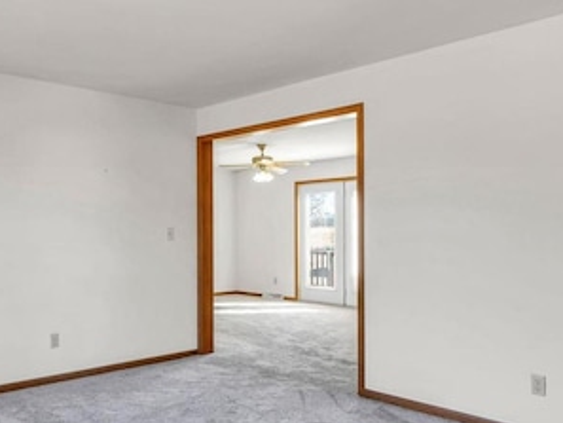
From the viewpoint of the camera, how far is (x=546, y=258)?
143 inches

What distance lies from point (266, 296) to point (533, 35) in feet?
24.2

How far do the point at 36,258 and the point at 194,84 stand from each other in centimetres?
190

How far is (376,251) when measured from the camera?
4.35 meters

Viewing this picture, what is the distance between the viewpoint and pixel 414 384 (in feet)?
13.6

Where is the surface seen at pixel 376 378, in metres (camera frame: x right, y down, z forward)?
(0.65, 1.20, 4.32)

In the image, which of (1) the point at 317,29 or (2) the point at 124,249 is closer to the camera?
(1) the point at 317,29

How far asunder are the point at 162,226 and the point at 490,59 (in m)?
3.00

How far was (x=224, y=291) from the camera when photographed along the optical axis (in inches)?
427

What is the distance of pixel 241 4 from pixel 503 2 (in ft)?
4.55

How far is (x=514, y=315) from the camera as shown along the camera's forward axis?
12.3 feet

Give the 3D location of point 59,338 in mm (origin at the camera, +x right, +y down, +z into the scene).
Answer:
(-1809, 1034, 4474)

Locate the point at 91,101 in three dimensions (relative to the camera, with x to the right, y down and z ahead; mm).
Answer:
(-1633, -942, 4789)

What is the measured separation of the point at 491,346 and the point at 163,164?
3.11 metres

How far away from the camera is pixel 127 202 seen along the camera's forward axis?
5.06 m

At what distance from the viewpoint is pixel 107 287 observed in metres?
4.85

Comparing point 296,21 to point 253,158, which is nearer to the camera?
point 296,21

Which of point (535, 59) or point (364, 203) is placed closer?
point (535, 59)

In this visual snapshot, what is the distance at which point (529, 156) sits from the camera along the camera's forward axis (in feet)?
12.2

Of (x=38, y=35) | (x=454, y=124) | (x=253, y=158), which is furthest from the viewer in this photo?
(x=253, y=158)

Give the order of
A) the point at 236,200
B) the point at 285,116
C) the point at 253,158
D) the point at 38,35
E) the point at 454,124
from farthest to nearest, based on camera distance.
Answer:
the point at 236,200 → the point at 253,158 → the point at 285,116 → the point at 454,124 → the point at 38,35

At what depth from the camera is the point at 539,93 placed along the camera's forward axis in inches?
145

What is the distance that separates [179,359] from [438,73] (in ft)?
10.8
